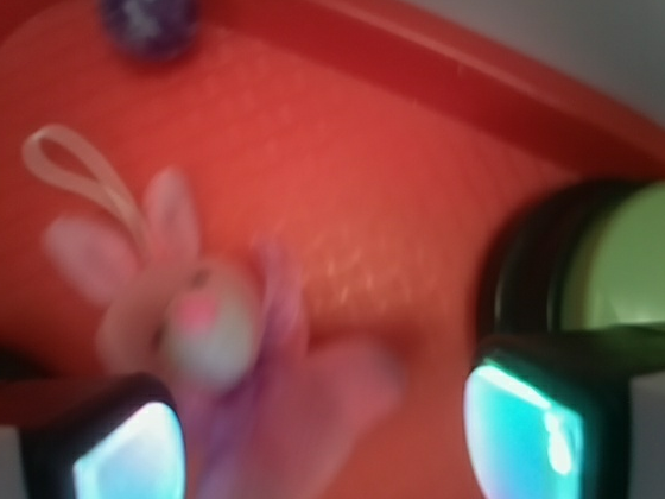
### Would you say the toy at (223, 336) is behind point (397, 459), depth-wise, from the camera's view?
No

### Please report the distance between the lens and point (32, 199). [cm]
Roughly 10.1 cm

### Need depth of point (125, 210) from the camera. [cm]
Roughly 10.3 cm

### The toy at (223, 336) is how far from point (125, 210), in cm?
Roughly 5.5 cm

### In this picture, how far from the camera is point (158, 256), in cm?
Roughly 10.2 cm

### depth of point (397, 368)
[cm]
Roughly 10.9 cm

